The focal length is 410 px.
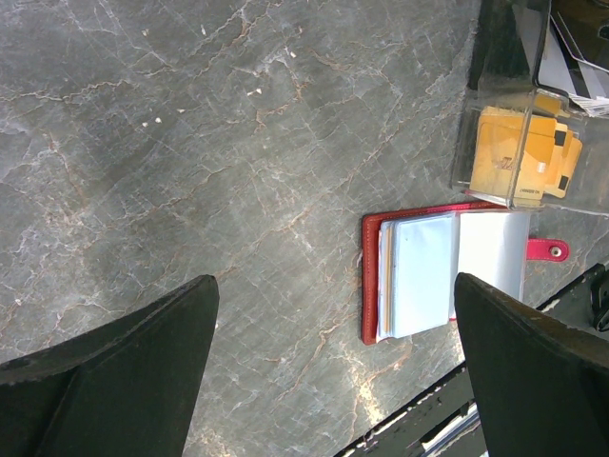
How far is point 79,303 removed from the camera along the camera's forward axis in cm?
24.2

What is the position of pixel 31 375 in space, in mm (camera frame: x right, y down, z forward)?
(-42, 23, 67)

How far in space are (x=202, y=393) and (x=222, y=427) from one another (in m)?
0.032

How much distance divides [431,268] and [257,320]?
0.139 m

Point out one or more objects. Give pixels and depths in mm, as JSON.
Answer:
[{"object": "light blue card", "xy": [419, 276], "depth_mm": 312}]

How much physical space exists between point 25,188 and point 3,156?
0.058 ft

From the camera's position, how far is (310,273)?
293 millimetres

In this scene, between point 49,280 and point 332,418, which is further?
point 332,418

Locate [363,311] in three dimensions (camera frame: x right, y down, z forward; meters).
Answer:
(0.046, 0.064, 0.313)

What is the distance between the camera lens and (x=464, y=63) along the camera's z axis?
304mm

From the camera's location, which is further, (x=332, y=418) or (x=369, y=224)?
(x=332, y=418)

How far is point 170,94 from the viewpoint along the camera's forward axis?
236mm

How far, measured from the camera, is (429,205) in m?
0.320

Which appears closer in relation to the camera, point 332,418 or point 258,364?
point 258,364

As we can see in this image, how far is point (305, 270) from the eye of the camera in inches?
11.46

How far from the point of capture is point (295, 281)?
290mm

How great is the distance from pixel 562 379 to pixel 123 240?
0.228 metres

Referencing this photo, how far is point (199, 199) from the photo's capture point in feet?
0.831
